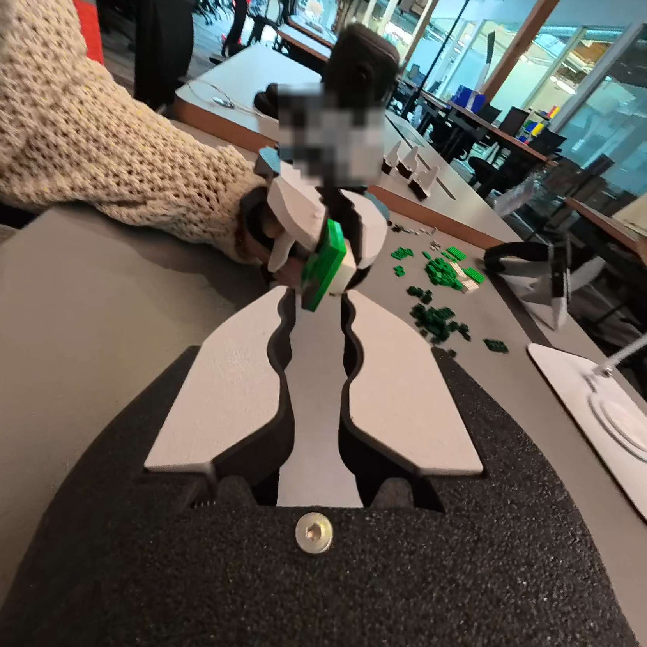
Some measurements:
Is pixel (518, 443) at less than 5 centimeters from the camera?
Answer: no
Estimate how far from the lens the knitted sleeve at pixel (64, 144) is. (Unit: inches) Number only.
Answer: 10
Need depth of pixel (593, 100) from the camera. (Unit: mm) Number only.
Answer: 4361
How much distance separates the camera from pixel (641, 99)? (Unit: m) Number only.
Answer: 3.84
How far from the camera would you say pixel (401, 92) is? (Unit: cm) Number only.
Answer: 477
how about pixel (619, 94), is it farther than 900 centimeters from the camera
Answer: no
